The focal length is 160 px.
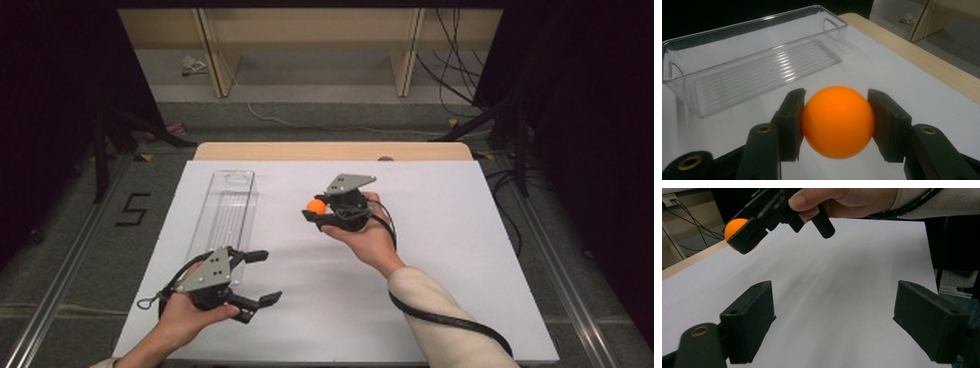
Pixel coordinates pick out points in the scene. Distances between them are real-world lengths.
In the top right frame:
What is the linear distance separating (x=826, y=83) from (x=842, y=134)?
0.685 feet

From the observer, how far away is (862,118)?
73mm

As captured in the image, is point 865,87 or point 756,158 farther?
point 865,87

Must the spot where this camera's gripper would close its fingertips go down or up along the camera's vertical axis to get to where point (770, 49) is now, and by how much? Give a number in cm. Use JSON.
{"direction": "up", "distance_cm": 6.0}

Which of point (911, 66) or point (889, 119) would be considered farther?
point (911, 66)

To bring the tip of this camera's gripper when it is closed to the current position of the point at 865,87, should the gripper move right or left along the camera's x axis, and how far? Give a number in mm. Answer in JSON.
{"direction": "right", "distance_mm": 65}

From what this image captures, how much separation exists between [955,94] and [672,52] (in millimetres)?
438

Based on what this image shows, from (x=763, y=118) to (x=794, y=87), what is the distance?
0.069 m

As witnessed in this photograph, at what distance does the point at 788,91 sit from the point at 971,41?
2112 millimetres

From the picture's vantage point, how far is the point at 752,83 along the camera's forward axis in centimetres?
26.7

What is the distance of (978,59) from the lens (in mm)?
1425

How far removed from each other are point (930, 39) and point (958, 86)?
1667mm

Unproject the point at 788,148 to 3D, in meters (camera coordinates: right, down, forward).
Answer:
(-0.014, 0.026, 0.070)

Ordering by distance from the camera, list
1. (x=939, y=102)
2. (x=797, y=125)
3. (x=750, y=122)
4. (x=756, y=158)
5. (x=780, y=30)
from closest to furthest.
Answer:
(x=756, y=158) → (x=797, y=125) → (x=750, y=122) → (x=939, y=102) → (x=780, y=30)

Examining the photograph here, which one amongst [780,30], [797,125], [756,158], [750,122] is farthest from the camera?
[780,30]

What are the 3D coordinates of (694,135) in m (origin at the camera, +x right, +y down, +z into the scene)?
(-0.164, 0.059, 0.210)

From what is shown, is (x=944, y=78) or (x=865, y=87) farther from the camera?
(x=944, y=78)

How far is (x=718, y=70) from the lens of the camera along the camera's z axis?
0.644ft

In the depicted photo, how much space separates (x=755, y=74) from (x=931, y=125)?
265mm

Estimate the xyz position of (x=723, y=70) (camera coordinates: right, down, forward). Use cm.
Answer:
(-12.1, -2.4, 20.1)

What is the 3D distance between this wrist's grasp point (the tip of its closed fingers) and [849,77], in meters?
0.179

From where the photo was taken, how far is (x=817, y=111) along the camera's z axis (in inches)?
2.91

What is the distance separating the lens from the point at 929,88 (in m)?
0.270

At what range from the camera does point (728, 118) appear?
8.94 inches

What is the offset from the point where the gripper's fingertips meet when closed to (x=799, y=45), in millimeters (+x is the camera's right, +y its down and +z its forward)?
(-40, -71, 127)

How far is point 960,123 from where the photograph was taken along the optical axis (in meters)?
0.226

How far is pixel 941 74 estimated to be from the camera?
326 millimetres
